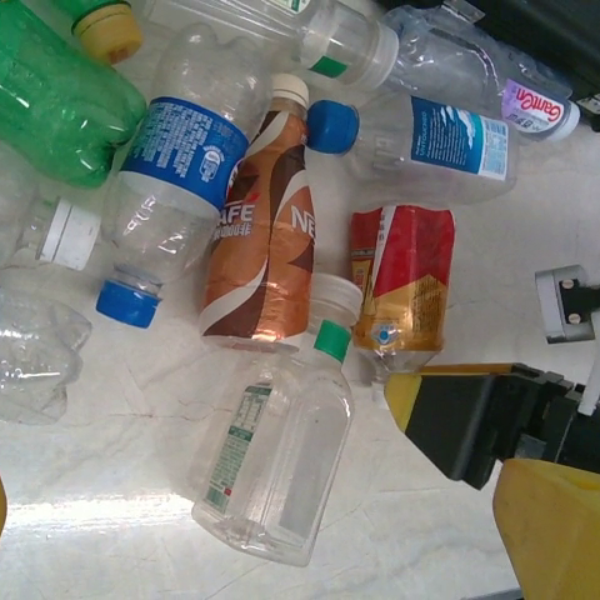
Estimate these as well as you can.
left/right shift for the brown-label bottle at (264, 240) ... 1.0 cm right
closest to end effector among the black case at (594, 40) and the blue cap at (333, 121) ... the blue cap
estimated depth of the brown-label bottle at (264, 240) ... 25.6 cm
